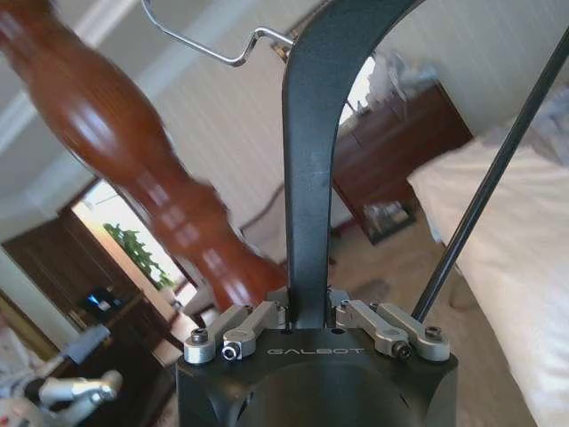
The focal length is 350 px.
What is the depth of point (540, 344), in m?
0.521
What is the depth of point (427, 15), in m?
2.958
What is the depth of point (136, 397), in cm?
286.3
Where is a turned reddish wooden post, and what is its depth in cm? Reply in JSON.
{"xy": [92, 106], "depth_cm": 25.8}
